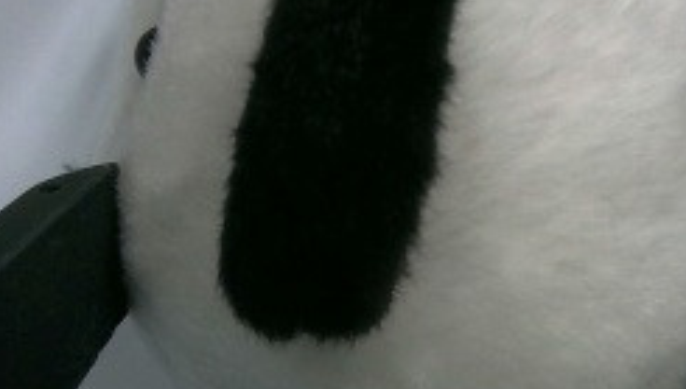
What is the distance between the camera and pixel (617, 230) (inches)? 2.6 inches or so.
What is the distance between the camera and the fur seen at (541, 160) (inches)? 2.5 inches or so.
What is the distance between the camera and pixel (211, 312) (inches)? 3.0 inches or so.
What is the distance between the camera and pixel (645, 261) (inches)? 2.6 inches or so.
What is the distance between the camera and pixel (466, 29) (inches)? 2.5 inches or so.
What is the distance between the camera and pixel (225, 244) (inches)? 2.8 inches or so.
